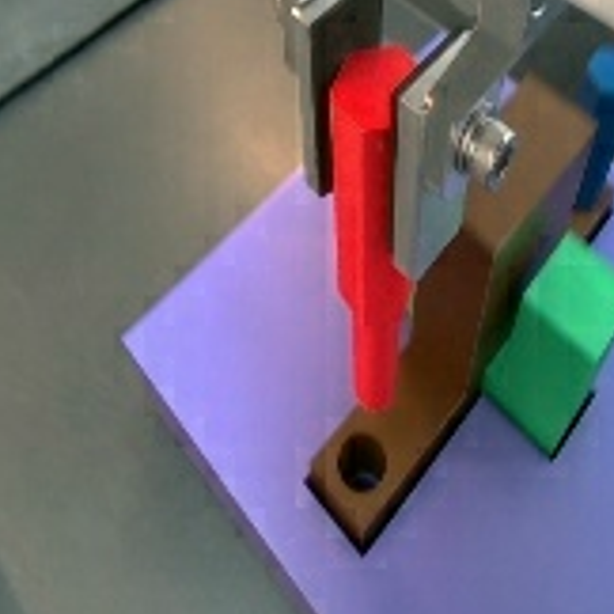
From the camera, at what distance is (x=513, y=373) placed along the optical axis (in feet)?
0.744

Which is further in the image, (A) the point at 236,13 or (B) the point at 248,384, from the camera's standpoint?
(A) the point at 236,13

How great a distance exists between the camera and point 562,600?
0.209 meters

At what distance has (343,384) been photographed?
25.6cm

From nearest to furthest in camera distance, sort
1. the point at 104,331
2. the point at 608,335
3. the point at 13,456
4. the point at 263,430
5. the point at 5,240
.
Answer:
the point at 608,335, the point at 263,430, the point at 13,456, the point at 104,331, the point at 5,240

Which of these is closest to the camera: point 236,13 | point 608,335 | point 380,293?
point 380,293

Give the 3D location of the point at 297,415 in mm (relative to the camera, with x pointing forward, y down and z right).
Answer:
(252, 35, -4)

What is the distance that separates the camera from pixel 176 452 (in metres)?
0.308

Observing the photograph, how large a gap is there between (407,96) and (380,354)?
0.252 feet

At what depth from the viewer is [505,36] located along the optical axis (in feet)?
0.337

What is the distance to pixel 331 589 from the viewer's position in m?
0.219

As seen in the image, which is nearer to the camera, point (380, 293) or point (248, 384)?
point (380, 293)

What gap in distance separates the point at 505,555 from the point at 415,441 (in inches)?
1.84

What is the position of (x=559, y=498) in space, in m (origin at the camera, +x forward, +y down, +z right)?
(0.225, 0.057, 0.100)

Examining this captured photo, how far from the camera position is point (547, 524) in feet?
0.727

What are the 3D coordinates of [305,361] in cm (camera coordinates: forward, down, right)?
(26.2, 1.8, 0.0)

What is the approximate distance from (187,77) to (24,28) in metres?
0.118

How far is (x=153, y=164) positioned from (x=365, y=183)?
0.293 m

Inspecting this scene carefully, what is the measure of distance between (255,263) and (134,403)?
0.094m

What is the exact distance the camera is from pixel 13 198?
39.4cm

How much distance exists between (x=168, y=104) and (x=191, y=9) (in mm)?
80

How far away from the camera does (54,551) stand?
0.953 feet
